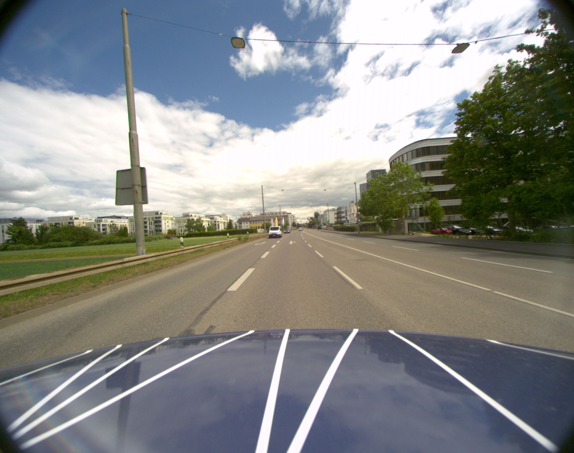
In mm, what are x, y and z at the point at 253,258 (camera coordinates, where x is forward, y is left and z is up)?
(11605, 1991, -1728)

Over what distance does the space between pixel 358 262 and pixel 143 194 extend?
381 inches

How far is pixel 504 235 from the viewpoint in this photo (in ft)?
46.5

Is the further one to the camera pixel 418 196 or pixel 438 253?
pixel 418 196

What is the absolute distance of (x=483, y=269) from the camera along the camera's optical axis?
729 centimetres

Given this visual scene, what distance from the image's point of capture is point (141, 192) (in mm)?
8200

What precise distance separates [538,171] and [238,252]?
931 inches

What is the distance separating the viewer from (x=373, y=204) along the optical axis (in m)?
28.8

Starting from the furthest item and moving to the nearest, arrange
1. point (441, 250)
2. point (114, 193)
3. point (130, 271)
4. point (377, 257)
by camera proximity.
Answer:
point (441, 250), point (377, 257), point (114, 193), point (130, 271)

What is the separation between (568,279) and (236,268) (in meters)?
10.7

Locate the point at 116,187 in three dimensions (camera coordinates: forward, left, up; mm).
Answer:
(8426, 7174, 1719)

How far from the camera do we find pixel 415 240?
18.6 metres

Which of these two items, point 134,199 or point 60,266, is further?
point 60,266

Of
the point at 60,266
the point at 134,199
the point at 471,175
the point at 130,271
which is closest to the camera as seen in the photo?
the point at 130,271

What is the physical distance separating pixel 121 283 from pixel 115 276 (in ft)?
2.37

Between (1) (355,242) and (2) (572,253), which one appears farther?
(1) (355,242)

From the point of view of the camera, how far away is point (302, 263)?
9.40m

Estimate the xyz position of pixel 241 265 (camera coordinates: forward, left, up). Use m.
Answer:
(9.40, 2.19, -1.74)

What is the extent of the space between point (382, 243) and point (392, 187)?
12175 millimetres

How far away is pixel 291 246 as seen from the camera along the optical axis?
18.0 metres

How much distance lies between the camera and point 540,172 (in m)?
15.6

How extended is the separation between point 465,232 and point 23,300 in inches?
1753

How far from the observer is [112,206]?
27.1ft
